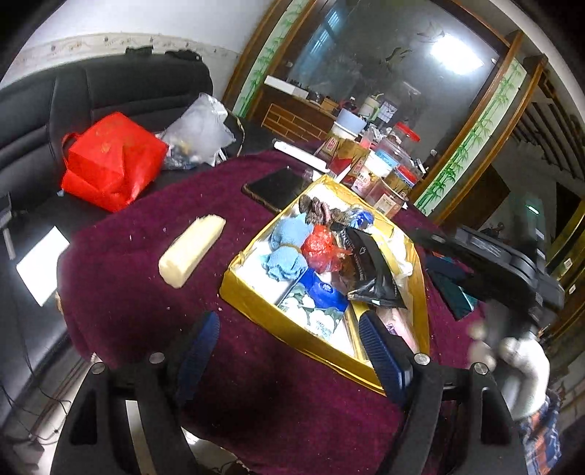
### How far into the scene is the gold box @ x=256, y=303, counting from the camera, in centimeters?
16.2 centimeters

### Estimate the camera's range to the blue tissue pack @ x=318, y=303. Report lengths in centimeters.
19.5 centimeters

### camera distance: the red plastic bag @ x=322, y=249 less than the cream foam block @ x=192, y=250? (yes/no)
no

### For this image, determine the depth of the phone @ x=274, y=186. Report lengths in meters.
0.347 meters

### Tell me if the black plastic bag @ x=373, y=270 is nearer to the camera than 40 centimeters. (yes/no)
yes

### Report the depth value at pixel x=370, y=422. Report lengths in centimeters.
15.6 centimeters

